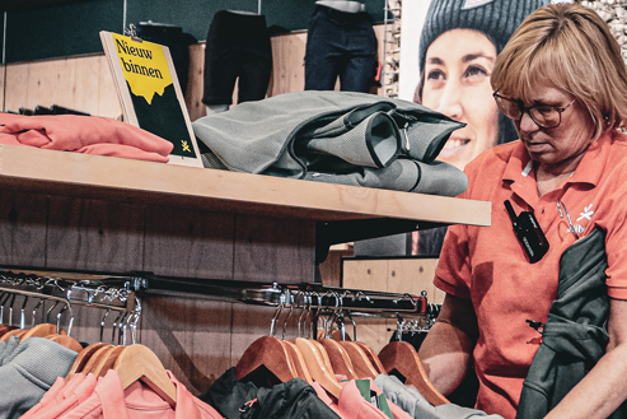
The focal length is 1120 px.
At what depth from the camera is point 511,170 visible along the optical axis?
2.54 m

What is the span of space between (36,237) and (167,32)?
13.3 feet

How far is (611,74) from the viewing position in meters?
2.39

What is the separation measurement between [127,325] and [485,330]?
0.78 metres

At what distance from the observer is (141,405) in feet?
6.31

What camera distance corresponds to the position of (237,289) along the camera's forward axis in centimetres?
229

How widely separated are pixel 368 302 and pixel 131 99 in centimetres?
73

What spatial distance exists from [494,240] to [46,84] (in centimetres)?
514

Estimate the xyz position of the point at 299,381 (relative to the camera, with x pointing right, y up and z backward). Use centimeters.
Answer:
(-3, -31, -203)

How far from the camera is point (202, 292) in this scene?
232cm

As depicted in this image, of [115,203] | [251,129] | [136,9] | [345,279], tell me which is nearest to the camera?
[251,129]

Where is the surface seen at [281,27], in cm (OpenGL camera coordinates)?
(-17, 101, -631)

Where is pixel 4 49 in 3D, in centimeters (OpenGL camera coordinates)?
(-197, 102, -732)

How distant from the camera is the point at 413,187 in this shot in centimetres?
229

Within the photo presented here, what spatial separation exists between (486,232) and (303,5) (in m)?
3.96

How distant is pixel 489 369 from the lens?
2.47 meters

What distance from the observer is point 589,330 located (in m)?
2.24

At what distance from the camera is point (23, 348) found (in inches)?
77.6

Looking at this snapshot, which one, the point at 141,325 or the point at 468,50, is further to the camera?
the point at 468,50

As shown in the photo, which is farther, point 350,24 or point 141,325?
point 350,24

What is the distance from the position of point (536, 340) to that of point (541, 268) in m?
0.16

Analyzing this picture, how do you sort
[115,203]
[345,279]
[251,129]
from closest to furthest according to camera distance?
[251,129], [115,203], [345,279]
